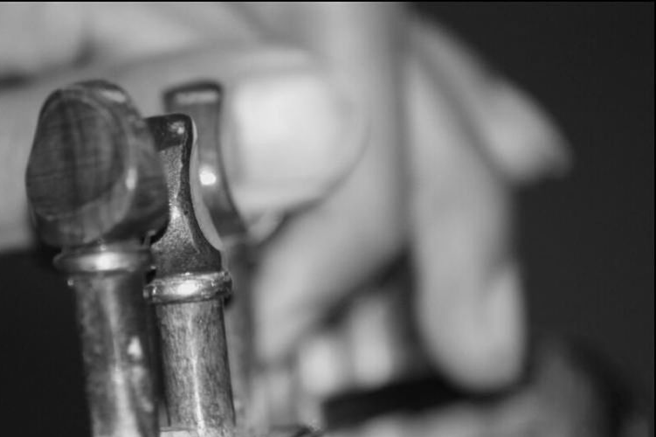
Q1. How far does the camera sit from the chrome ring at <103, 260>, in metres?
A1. 0.177 m

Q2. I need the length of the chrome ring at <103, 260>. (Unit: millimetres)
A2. 12 mm

